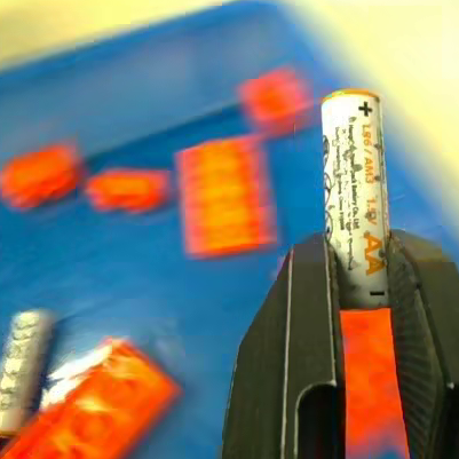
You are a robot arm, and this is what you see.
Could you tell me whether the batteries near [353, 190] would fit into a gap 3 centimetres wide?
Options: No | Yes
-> Yes
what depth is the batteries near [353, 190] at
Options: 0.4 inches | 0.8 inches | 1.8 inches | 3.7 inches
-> 3.7 inches
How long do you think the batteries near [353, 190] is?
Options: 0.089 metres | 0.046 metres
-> 0.046 metres
